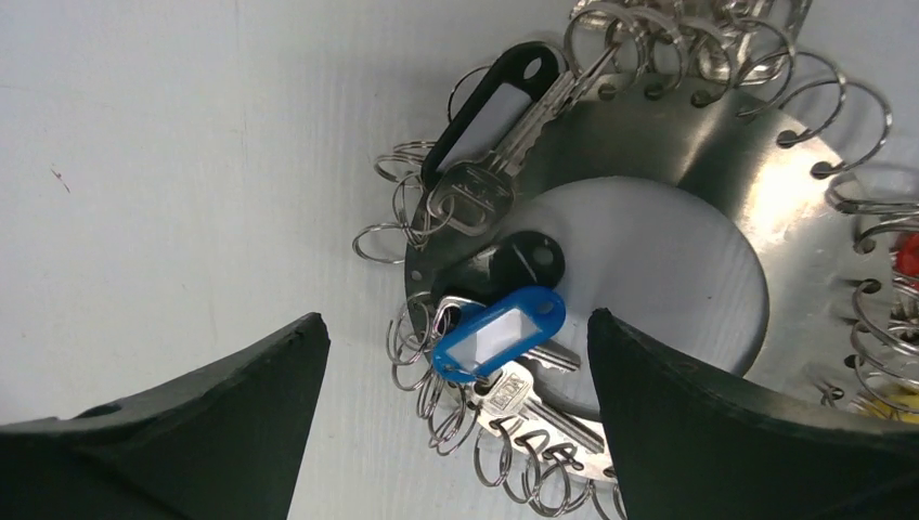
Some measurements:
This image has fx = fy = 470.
If some code reports x(the yellow tag at (890, 402)) < x(the blue tag at (500, 330)) for this photo, which way across the image, left or right, does its x-axis run? Left.
Which answer, right or left, is the mistaken side of the gripper where the yellow tag at (890, 402) sits in the camera view? Left.
